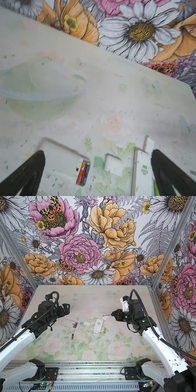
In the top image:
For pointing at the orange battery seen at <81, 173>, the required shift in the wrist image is down.
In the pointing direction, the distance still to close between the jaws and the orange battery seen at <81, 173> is 9 cm.
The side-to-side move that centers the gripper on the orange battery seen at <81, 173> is 4 cm left.
